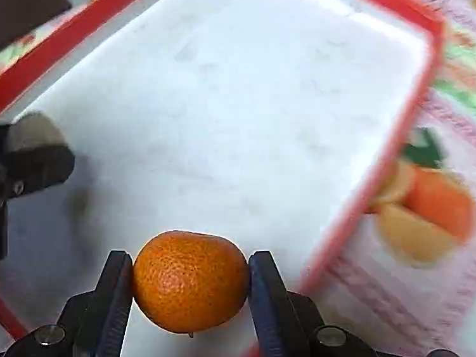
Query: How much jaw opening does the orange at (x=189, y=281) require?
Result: My estimate is 3.4 centimetres.
